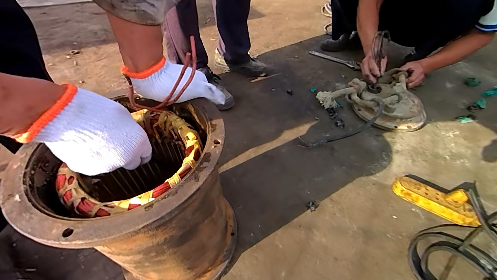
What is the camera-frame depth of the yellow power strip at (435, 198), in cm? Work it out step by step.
Opposite edges: (392, 191), (474, 211)
True size across the view ≈ 21.9 cm
Apparent size = √((474 - 392)² + (211 - 191)²) = 84 px
Focal length ≈ 220 px
Distance = focal length · true size / apparent size = 220 · 21.9 / 84 = 57.4 cm
